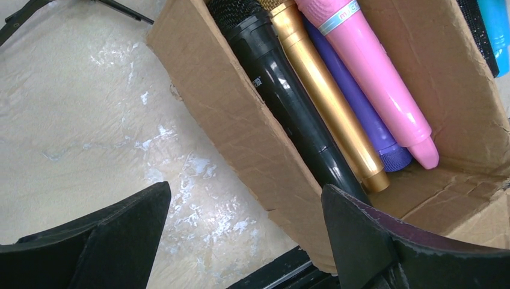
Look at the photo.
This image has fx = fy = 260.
am I lined up on the sharp microphone at (335, 15) to within 5 cm
Return a boolean.
Answer: False
Along the gripper's pointing direction, how far is the fingertip plane from the brown cardboard box at (448, 198) (centimetres)? Just the number.
Answer: 3.5
Check whether the black microphone at (239, 15) sits less than 9 cm away from the jaw tips. Return a boolean.
Answer: False
How far into the scene is the sharp microphone at (335, 15), counting from the camera (centimetres)? Just the number.
Answer: 21.2
Does the brown cardboard box at (448, 198) lie on the left-hand or right-hand side of the gripper?
Answer: right
